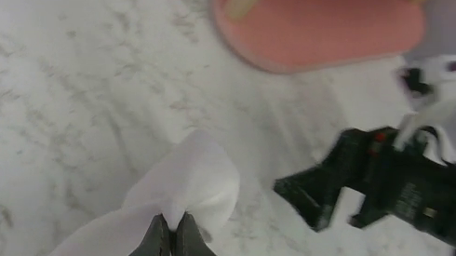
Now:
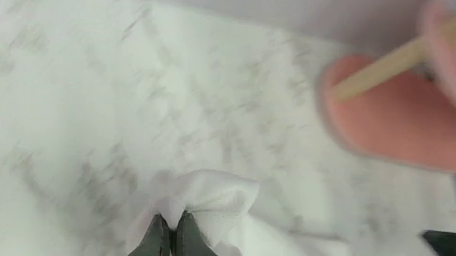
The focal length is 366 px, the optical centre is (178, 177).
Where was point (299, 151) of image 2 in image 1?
[210, 97]
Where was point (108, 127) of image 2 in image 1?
out of view
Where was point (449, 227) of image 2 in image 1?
[413, 115]
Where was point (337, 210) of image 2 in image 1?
[277, 148]
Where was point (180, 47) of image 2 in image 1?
[19, 28]
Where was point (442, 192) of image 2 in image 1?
[394, 78]
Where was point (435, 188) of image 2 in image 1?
[386, 77]
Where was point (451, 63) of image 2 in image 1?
out of view
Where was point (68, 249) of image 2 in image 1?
out of view
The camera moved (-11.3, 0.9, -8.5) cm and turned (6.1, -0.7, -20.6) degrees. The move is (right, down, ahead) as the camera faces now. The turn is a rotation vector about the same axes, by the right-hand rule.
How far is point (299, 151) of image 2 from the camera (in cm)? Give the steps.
Same point in image 1: (210, 97)
Lens distortion: small
Corrected for the turn = (210, 97) rotated by (-6.1, 0.7, 20.6) degrees = (233, 153)
Disparity in x = 233 - 299 = -66 px
Pixels from centre = 233 - 178 = 55 px
Depth = (focal length * move right - pixels from centre * move ahead) / disparity = (366 * (-11.3) - 55 * (-8.5)) / (-66) = (-4135.8 - (-467.5)) / (-66) = -3668.3 / (-66) = 55.6 cm
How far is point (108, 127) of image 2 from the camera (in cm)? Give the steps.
Same point in image 1: out of view, so can't triangulate
Estimated depth: about 44.0 cm
